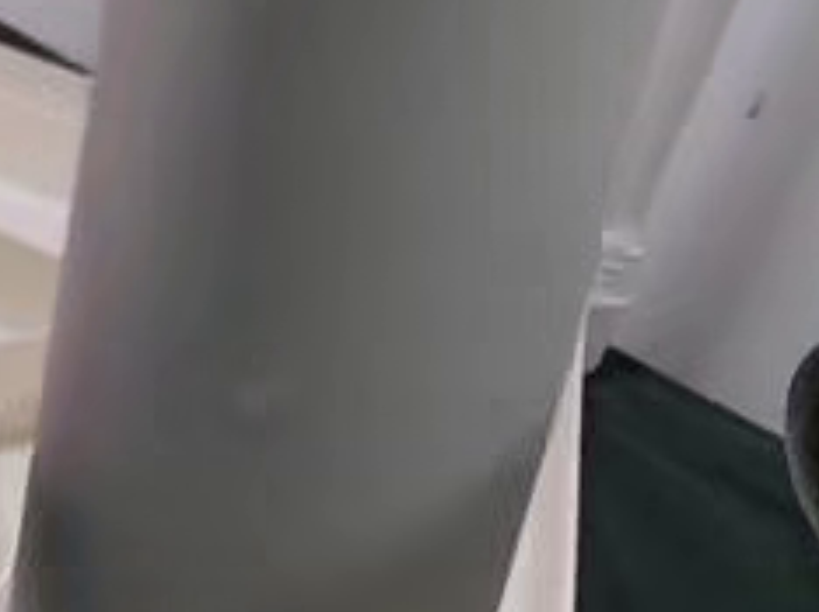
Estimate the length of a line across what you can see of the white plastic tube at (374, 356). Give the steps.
True size ~ 3.0 cm
Endpoints: (63, 296), (555, 391)
Size in the image = sqrt((555 - 63)**2 + (391 - 296)**2) = 501 px
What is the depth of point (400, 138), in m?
0.073
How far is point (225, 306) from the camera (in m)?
0.079
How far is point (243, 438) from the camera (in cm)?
8.2
